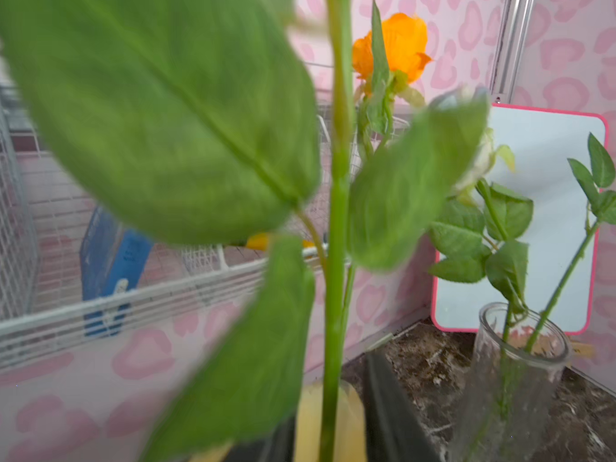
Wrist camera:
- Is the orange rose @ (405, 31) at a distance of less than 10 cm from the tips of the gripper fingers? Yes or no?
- no
